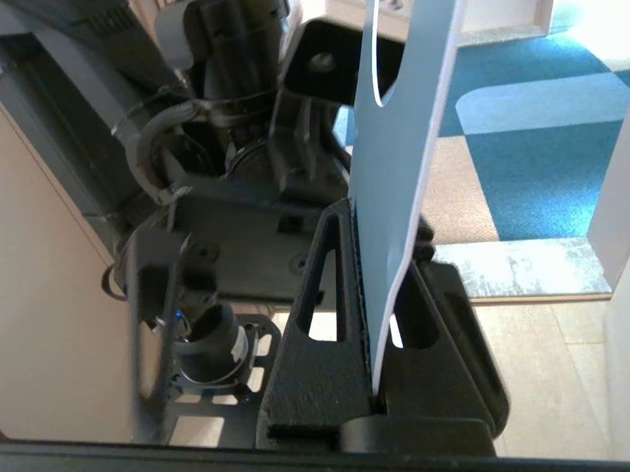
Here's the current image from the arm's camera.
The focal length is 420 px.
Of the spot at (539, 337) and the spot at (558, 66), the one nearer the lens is the spot at (539, 337).
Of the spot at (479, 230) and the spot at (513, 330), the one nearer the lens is the spot at (513, 330).
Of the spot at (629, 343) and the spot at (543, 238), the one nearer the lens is the spot at (629, 343).
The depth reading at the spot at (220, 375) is 48.5cm.
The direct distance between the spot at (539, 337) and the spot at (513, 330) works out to 6.1cm.
